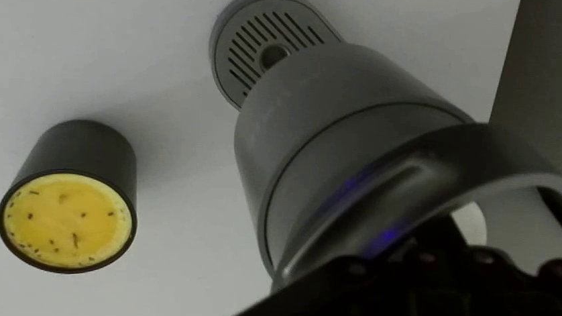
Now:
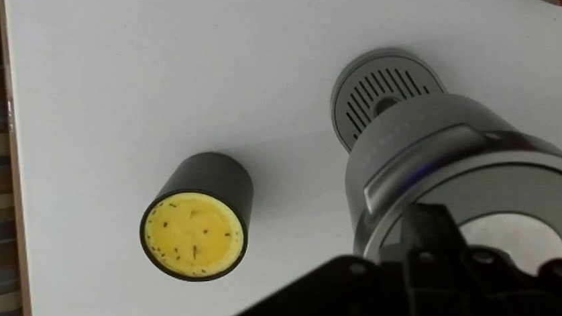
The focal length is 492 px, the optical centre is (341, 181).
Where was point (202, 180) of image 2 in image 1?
[66, 156]
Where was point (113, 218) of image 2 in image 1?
out of view
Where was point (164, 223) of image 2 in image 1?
[28, 215]
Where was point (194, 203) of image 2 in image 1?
[60, 186]
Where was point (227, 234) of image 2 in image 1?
[110, 213]
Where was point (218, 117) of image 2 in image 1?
[73, 79]
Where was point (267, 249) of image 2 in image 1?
[164, 219]
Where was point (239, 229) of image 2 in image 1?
[123, 205]
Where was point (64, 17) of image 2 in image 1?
out of view
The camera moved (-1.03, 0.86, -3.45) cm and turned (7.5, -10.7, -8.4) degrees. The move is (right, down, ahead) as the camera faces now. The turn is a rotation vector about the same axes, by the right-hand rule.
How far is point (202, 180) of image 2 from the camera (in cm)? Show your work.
Same point in image 1: (66, 156)
Lens distortion: small
With the camera's turn undone = (66, 156) rotated by (-7.5, 10.7, 8.4) degrees = (178, 190)
Shift in x = 178 - 202 = -24 px
Pixels from centre = 178 - 341 = -163 px
Depth = (focal length * move right - pixels from centre * move ahead) / shift = (492 * (-1.03) - (-163) * (-3.45)) / (-24) = (-506.76 - 562.35) / (-24) = -1069.11 / (-24) = 44.5 cm
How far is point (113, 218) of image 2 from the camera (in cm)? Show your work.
Same point in image 1: out of view, so can't triangulate
Depth ~ 53.0 cm
